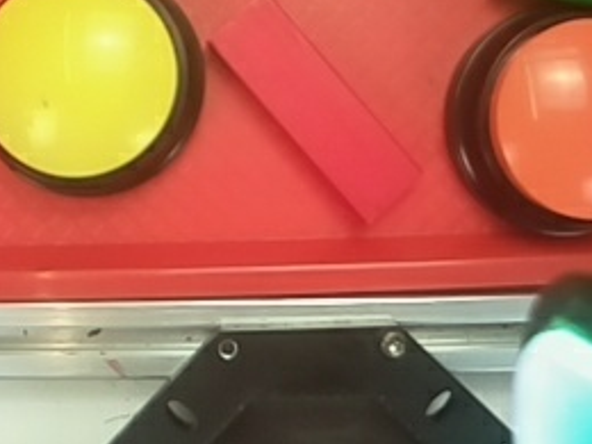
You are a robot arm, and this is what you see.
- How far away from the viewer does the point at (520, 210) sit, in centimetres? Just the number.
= 28.6
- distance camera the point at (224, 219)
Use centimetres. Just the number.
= 29.5
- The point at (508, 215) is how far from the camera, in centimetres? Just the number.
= 29.1
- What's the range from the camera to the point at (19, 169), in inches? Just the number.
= 10.5
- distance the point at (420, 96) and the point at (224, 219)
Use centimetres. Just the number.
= 9.1
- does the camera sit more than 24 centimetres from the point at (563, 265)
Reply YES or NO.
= YES
